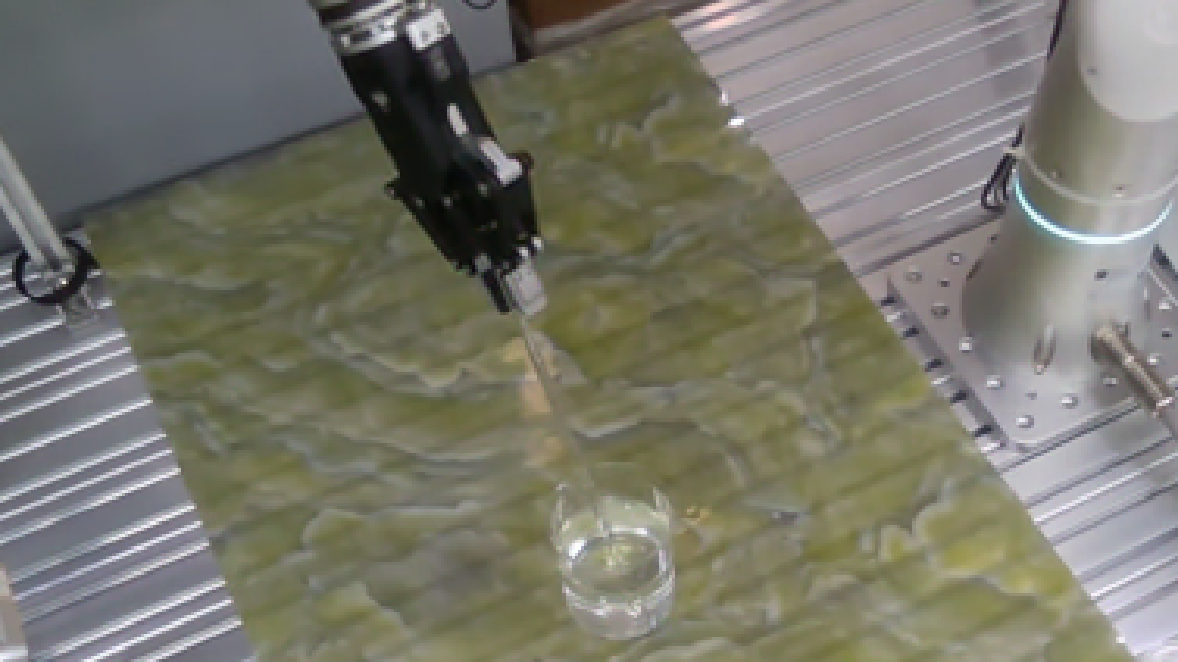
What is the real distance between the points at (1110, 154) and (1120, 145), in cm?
1.1
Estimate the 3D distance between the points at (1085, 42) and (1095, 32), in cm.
1.9
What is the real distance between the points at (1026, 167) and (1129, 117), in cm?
11.5
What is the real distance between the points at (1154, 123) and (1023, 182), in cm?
13.1
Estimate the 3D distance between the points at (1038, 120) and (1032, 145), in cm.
2.4
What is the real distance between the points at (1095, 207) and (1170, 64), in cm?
14.1
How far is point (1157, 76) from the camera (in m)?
0.972
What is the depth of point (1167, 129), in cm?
102.2
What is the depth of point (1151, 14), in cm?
92.5
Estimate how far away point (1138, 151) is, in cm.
103.5
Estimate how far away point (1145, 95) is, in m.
0.988
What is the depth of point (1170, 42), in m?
0.945
